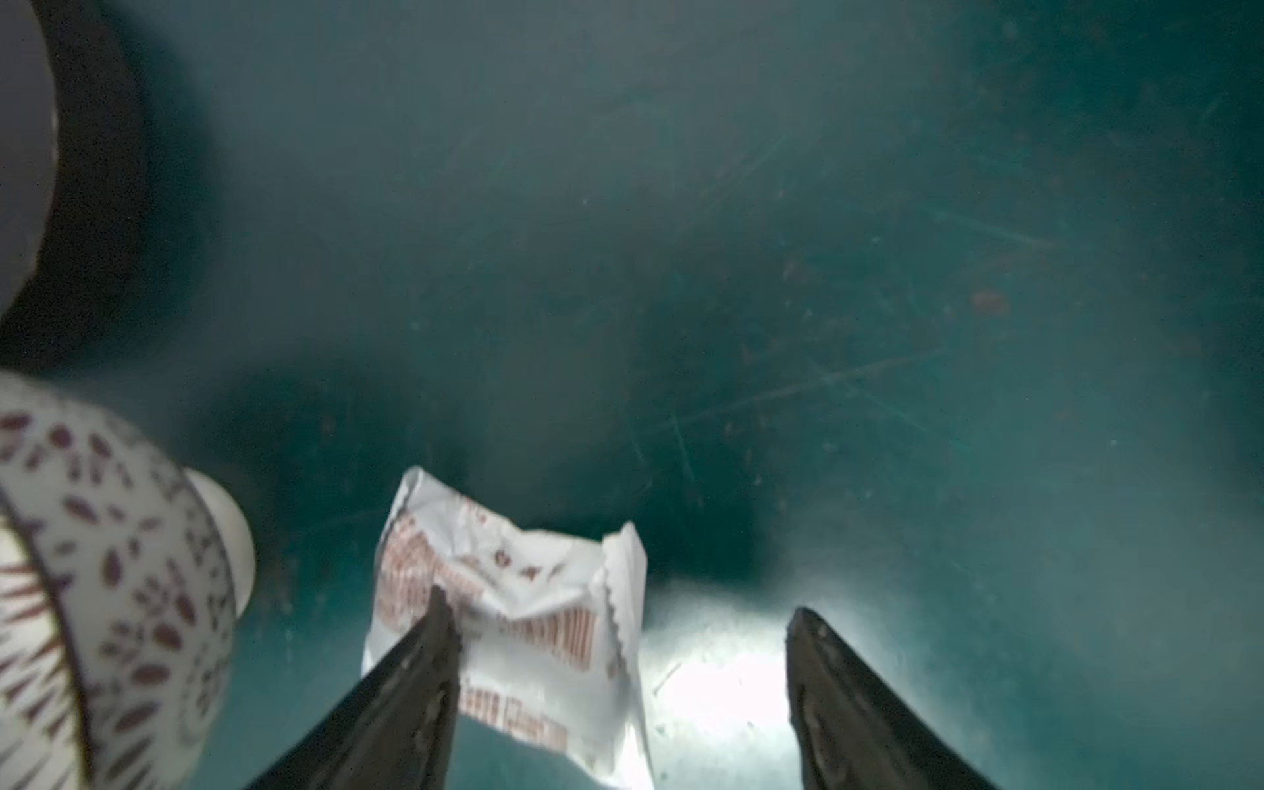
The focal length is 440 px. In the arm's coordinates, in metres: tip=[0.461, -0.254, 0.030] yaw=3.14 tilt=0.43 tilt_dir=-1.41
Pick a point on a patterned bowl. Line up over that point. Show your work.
Patterned bowl: at (116, 580)
Where the gripper would land: (626, 632)
Offset right in the image ≈ -0.084 m
Offset up in the image ≈ 0.020 m
Image right, in the arm's axes = (cos(yaw), sin(yaw)) = (cos(3.14), sin(3.14)) = (-1.000, 0.002)
Image up, in the arm's axes = (-sin(yaw), cos(yaw)) = (-0.002, -1.000)
Move = offset right × image right + offset up × image up = -0.084 × (-1.000, 0.002) + 0.020 × (-0.002, -1.000) = (0.084, -0.020) m
Goal = tip + move = (0.461, -0.254) + (0.084, -0.020) = (0.545, -0.274) m
Length of the move = √(0.084² + (-0.020)²) = 0.086 m
Lined up before the move (within 0.02 m)? 0.086 ≥ 0.02, so no
